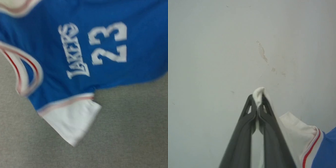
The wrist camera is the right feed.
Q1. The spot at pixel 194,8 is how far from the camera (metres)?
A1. Somewhere near 0.338 m.

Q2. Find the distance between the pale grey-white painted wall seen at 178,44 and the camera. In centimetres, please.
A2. Roughly 33.3 cm from the viewpoint.

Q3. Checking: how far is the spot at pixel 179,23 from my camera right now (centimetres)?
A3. Roughly 33.2 cm from the viewpoint.

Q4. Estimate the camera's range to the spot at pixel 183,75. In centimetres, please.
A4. The camera is 33.7 cm from the spot at pixel 183,75.

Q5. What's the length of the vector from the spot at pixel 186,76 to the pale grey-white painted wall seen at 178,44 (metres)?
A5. Roughly 0.090 m.

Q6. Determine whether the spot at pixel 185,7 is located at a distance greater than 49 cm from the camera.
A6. No.

